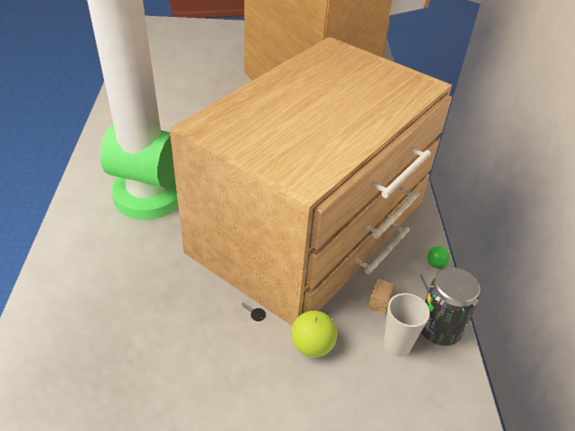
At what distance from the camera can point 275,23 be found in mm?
1337

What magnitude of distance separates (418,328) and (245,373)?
28.1cm

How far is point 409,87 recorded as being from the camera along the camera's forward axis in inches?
40.05

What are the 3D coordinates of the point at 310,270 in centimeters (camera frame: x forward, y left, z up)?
(87.6, -3.6, -8.6)

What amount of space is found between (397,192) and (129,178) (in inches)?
20.07

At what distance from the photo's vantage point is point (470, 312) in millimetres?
894

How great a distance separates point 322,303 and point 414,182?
307 mm

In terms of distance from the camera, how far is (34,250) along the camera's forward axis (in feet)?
3.499

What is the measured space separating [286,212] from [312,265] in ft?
0.347

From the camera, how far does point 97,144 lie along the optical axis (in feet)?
4.311

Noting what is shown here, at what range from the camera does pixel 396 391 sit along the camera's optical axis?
0.890 meters

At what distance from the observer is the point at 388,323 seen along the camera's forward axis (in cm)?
89.6

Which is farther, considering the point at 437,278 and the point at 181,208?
the point at 181,208

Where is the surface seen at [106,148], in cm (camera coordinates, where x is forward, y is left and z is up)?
(106.8, 34.1, 12.6)

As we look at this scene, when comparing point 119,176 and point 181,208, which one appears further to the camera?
point 119,176

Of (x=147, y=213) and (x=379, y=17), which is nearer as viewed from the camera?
(x=147, y=213)

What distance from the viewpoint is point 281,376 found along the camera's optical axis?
89.9 centimetres
